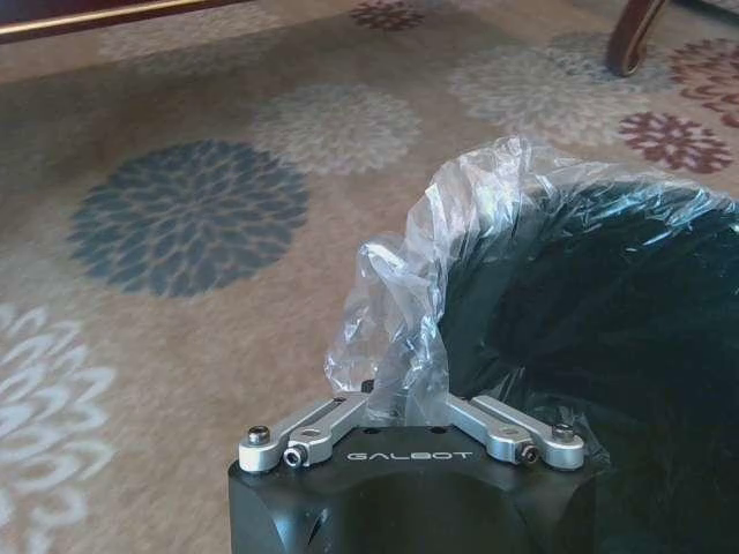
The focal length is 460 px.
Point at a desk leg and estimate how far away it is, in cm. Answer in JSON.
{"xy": [633, 35], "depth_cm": 99.8}
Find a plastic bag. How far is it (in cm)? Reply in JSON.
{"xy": [462, 254], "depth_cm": 18.0}
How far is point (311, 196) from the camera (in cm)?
76.7
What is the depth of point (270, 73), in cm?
103.2
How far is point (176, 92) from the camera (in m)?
0.967
